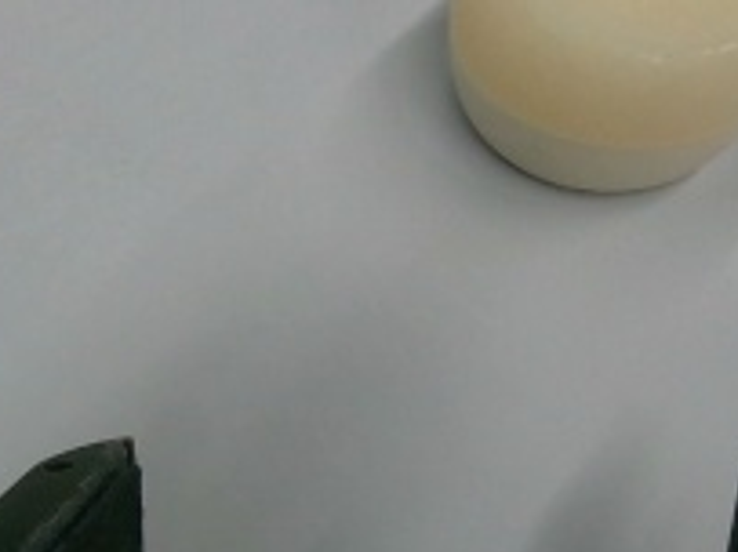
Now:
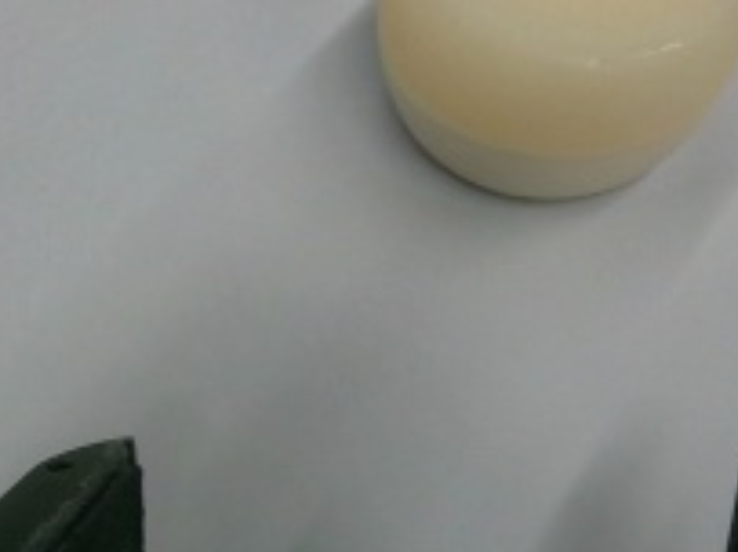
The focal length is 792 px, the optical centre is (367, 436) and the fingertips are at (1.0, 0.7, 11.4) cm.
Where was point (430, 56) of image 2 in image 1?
[503, 46]
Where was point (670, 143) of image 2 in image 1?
[719, 142]
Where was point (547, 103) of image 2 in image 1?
[610, 94]
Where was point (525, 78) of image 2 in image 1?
[591, 69]
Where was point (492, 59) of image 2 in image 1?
[562, 51]
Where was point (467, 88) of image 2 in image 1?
[535, 78]
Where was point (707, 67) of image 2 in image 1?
out of view
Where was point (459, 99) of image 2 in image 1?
[527, 88]
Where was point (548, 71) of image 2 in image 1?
[613, 64]
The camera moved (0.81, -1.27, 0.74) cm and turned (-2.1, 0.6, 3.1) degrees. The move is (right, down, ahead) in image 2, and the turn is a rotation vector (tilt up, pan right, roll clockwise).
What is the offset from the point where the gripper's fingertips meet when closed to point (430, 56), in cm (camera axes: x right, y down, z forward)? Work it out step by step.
Same point in image 1: (503, 46)
Lens distortion: small
Corrected for the turn = (503, 46) rotated by (2.1, -0.6, -3.1) degrees = (475, 3)
Shift in y = 3 - 56 = -53 px
Pixels from centre = 3 - 436 = -433 px
Depth = (focal length * move down - pixels from centre * move ahead) / shift = (792 * (-1.27) - (-433) * 0.74) / (-53) = (-1005.84 - (-320.42)) / (-53) = -685.42 / (-53) = 12.9 cm
Right of the camera = (x - centre x) * depth / focal length = (430 - 367) * 12.9 / 792 = 1.0 cm
Down from the camera = (y - centre y) * depth / focal length = (56 - 436) * 12.9 / 792 = -6.2 cm
From the fingertips = (right, down, depth) - fingertips = (1.0, -6.2, 12.9) - (1.0, 0.7, 11.4) = (0.0, -6.9, 1.5) cm
Between the fingers? no
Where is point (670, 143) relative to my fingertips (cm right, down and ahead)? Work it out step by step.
Same point in image 1: (719, 142)
Lens distortion: small
Corrected for the turn = (719, 142) rotated by (2.1, -0.6, -3.1) degrees = (697, 91)
Shift in y = 91 - 143 = -52 px
Pixels from centre = 91 - 436 = -345 px
Depth = (focal length * move down - pixels from centre * move ahead) / shift = (792 * (-1.27) - (-345) * 0.74) / (-52) = (-1005.84 - (-255.3)) / (-52) = -750.54 / (-52) = 14.4 cm
Right of the camera = (x - centre x) * depth / focal length = (670 - 367) * 14.4 / 792 = 5.5 cm
Down from the camera = (y - centre y) * depth / focal length = (143 - 436) * 14.4 / 792 = -5.3 cm
From the fingertips = (right, down, depth) - fingertips = (5.5, -5.3, 14.4) - (1.0, 0.7, 11.4) = (4.5, -6.0, 3.0) cm
Between the fingers? no
